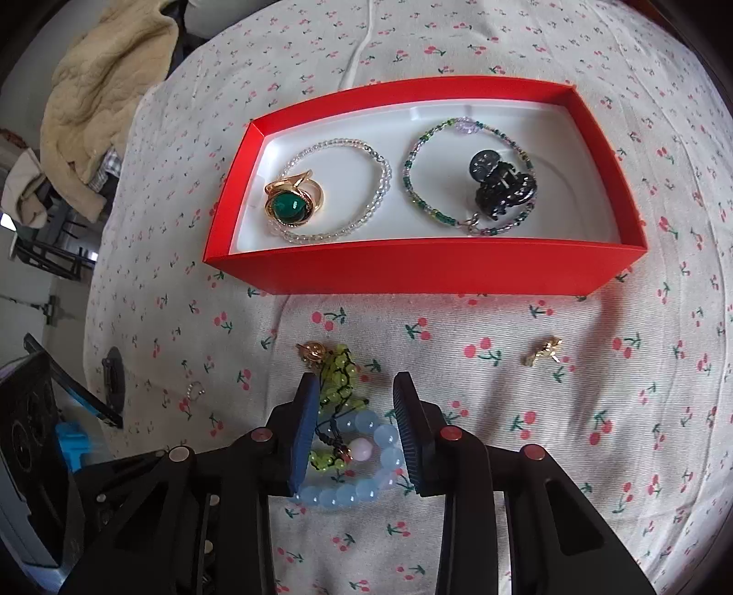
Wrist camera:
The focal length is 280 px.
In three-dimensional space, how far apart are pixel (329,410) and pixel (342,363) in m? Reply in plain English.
Around 0.025 m, point to point.

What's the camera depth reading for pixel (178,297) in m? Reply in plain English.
Depth: 0.191 m.

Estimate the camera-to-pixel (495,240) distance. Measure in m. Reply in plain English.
Its depth is about 0.074 m.

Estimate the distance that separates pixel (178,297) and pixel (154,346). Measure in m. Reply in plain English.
Estimated: 0.055 m.

